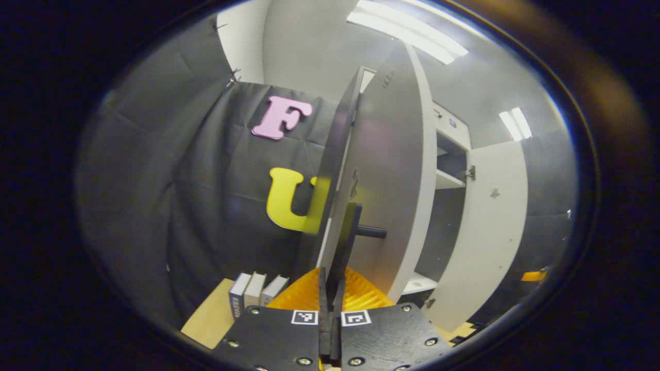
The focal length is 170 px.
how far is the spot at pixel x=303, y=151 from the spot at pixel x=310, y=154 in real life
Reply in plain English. The spot at pixel x=310, y=154 and the spot at pixel x=303, y=151 sit about 0.026 metres from each other.
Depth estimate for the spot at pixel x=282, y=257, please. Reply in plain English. The depth at the spot at pixel x=282, y=257 is 0.533 metres.
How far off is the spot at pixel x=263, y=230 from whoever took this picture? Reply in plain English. The spot at pixel x=263, y=230 is at a depth of 0.534 metres.
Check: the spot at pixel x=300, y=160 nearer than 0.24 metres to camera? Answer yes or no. No
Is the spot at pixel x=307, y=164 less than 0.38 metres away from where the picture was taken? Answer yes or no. No
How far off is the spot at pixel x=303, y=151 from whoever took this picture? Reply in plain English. The camera's distance to the spot at pixel x=303, y=151 comes out to 0.541 metres.
